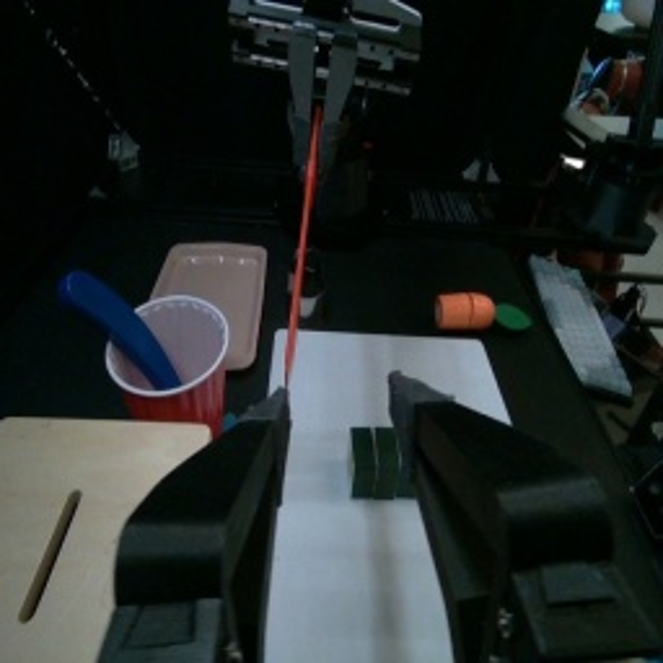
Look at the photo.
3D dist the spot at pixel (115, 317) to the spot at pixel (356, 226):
46.1 cm
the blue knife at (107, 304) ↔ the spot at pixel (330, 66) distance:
21.3 cm
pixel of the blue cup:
blue cup not visible
